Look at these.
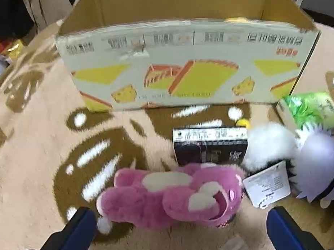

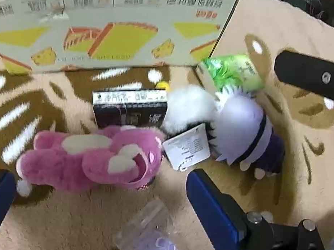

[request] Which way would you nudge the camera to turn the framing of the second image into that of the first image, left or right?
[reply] left
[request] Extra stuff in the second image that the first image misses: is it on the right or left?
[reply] right
